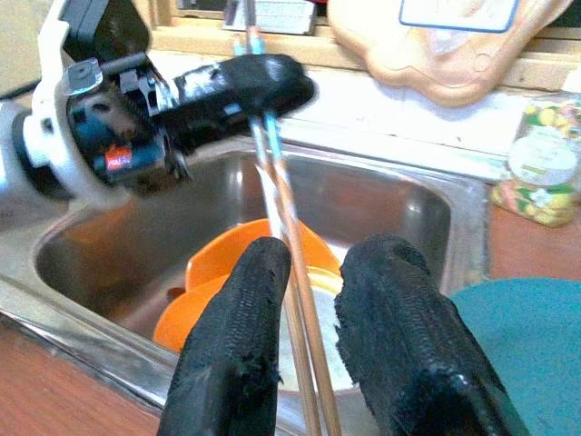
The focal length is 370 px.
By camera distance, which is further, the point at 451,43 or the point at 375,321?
the point at 451,43

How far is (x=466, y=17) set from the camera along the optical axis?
1.397 ft

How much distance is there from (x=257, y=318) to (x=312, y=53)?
0.598 m

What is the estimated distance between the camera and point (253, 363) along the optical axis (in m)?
0.060

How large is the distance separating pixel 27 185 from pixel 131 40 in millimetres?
100

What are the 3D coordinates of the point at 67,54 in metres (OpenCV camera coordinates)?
(-0.113, -0.081, 0.186)

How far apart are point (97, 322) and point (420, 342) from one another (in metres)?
0.240

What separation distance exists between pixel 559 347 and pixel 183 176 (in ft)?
0.784

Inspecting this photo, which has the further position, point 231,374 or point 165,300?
point 165,300

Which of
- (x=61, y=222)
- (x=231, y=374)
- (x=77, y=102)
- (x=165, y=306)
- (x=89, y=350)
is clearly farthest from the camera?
(x=165, y=306)

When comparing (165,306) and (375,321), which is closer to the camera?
(375,321)

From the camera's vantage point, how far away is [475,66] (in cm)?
46.6

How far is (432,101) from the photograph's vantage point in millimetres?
513

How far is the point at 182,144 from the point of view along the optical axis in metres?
0.191

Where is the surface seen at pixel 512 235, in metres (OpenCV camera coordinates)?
(0.226, 0.022, 0.368)

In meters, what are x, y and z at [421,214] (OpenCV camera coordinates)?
(0.163, 0.001, 0.451)

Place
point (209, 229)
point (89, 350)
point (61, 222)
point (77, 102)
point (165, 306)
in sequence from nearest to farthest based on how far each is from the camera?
point (77, 102)
point (89, 350)
point (61, 222)
point (165, 306)
point (209, 229)

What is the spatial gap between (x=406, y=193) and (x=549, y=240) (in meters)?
0.164

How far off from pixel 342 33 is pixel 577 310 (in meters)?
0.469

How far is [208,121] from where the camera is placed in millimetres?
183

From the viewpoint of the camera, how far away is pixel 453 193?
0.439m

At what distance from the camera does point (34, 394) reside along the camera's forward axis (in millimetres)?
195

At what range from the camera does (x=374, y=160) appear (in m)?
0.533
